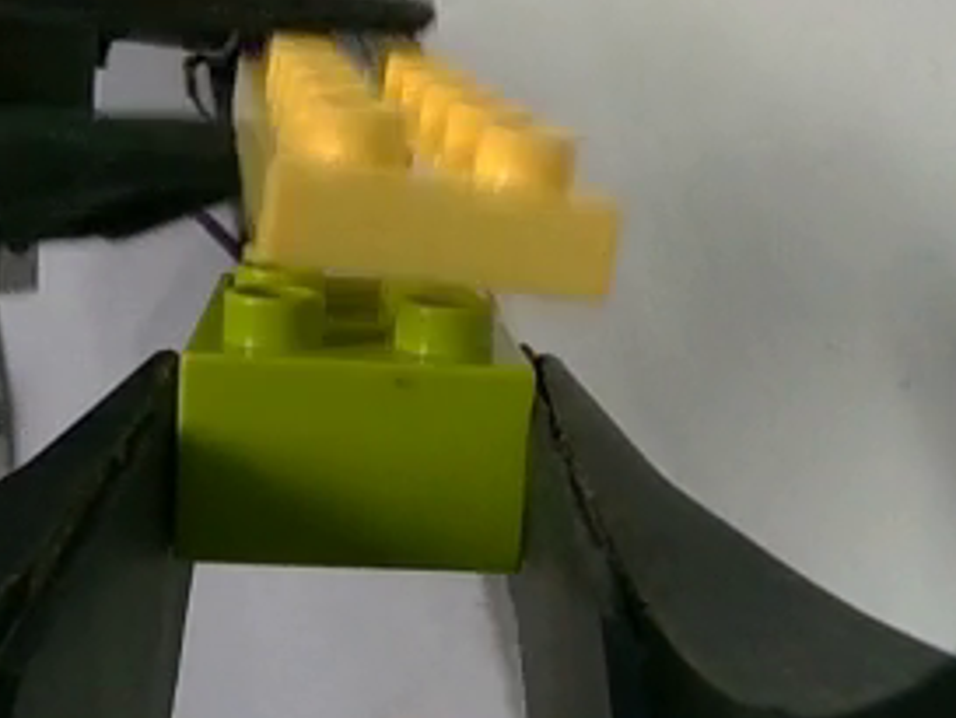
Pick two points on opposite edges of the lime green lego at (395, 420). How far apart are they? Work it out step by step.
Actual size ≈ 3.2 cm
Endpoints: (179, 412), (525, 425)
Size in pixels = √((525 - 179)² + (425 - 412)²) = 346 px
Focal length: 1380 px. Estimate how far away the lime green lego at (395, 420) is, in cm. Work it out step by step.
Depth = focal length × actual size / size in pixels = 1380 × 3.2 / 346 = 12.8 cm
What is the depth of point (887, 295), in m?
0.324
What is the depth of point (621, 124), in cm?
41.1
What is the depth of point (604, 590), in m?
0.086
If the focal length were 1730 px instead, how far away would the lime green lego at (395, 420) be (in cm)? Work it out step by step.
Depth = focal length × actual size / size in pixels = 1730 × 3.2 / 346 = 16.0 cm
